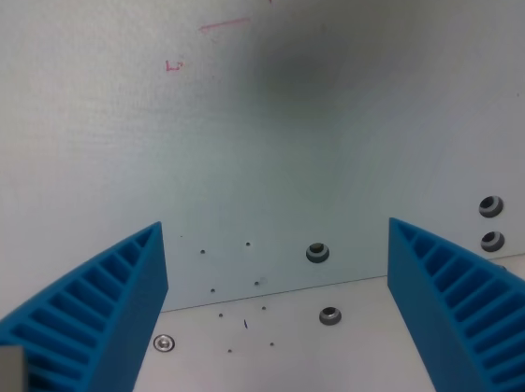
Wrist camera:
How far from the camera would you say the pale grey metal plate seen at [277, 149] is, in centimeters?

41.2 cm, roughly.

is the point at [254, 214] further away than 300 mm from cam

yep

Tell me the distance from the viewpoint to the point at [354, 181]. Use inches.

Roughly 16.6 in from the viewpoint.

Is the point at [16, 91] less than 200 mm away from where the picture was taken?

nope

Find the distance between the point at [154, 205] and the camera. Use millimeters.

430 mm.

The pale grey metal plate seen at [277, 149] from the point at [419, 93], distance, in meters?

I'd say 0.106 m.

